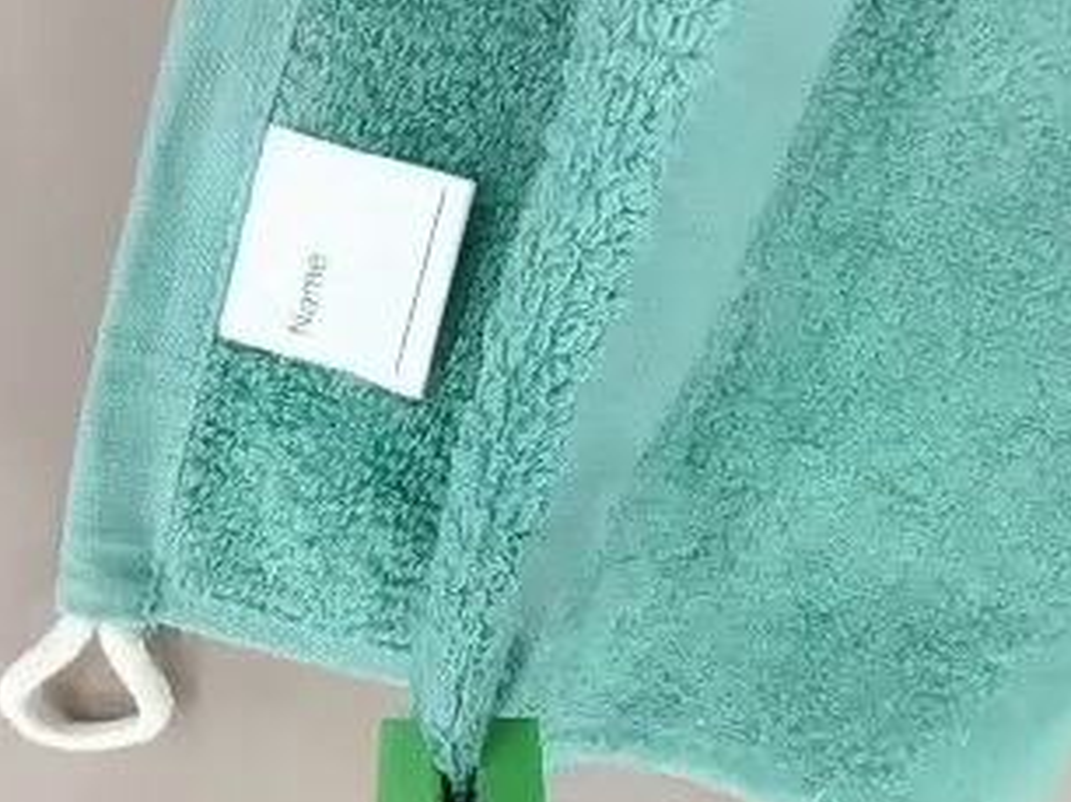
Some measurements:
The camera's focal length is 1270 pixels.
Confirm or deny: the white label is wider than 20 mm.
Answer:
yes
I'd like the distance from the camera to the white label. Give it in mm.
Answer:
Estimated at 178 mm.
